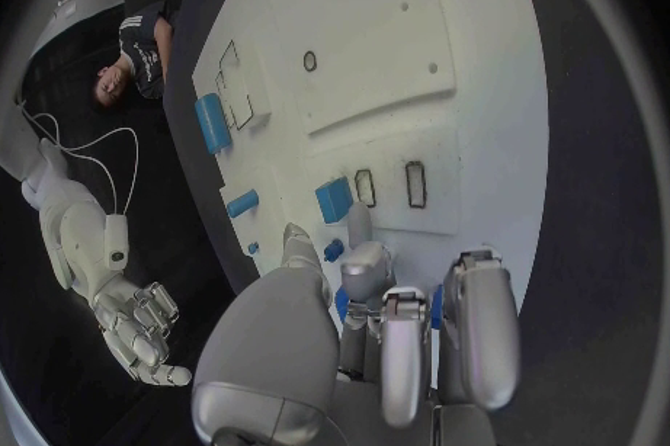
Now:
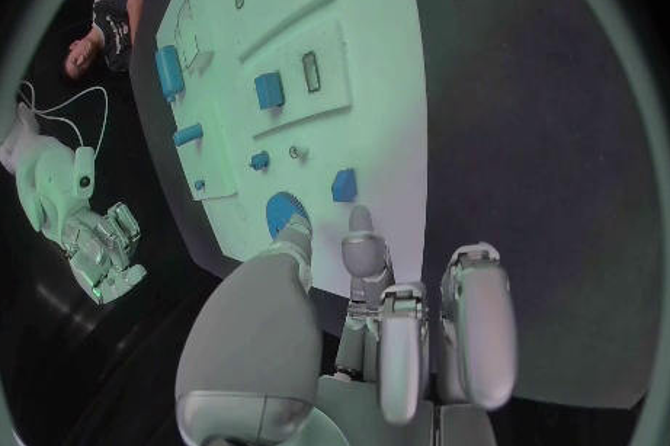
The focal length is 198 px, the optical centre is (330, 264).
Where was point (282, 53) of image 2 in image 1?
[376, 148]
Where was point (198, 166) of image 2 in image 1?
[251, 229]
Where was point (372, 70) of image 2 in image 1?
[488, 201]
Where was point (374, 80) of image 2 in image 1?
[488, 212]
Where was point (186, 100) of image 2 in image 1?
[235, 157]
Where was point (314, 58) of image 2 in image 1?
[422, 171]
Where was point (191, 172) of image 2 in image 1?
[243, 233]
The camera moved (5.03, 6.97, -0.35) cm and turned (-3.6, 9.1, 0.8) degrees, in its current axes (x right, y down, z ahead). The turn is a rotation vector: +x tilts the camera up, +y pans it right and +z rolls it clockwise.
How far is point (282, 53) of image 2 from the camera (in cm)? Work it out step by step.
In image 1: (376, 148)
Lens distortion: too large to triangulate
Estimated depth ≈ 12.4 cm
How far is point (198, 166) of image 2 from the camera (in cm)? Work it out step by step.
In image 1: (251, 229)
Lens distortion: too large to triangulate
Estimated depth ≈ 26.3 cm
